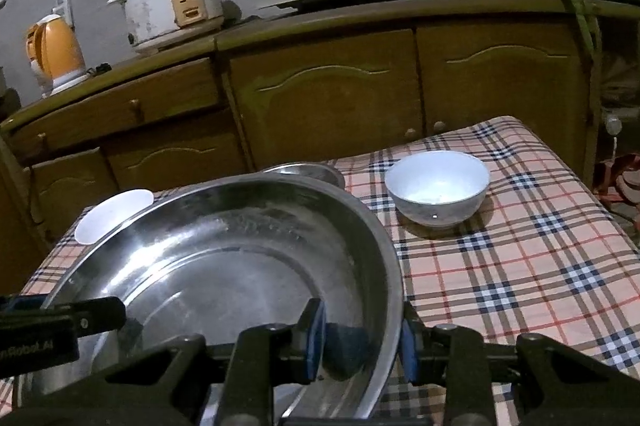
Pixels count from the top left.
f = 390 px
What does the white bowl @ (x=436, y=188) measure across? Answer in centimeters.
12.2 centimeters.
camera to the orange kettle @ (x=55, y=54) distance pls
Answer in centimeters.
80.2 centimeters.
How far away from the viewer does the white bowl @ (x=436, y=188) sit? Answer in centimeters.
51.6 centimeters.
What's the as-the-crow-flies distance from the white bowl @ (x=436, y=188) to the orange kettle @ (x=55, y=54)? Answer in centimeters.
108.2 centimeters.
